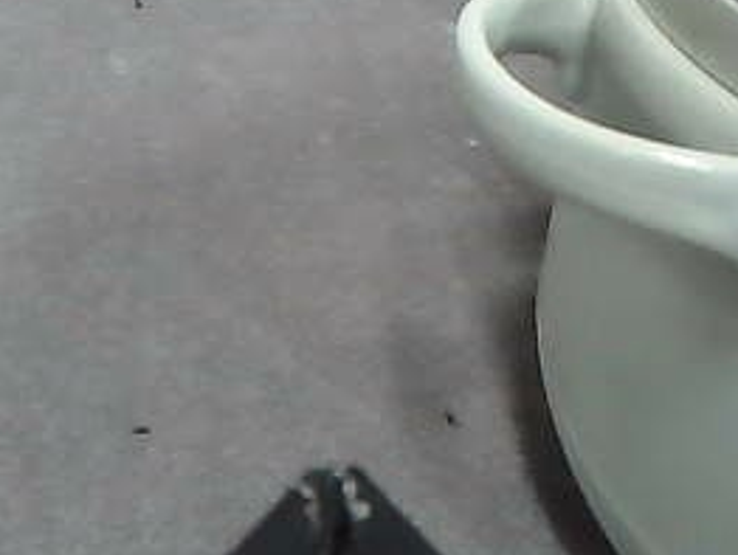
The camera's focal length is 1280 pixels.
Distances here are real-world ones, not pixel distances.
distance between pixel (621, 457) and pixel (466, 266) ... 12.5 centimetres
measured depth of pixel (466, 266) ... 36.0 centimetres
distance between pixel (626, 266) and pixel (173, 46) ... 28.2 centimetres
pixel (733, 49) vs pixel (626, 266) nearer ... Pixel (733, 49)
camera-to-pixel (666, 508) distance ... 23.1 centimetres
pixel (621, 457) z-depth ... 24.3 centimetres
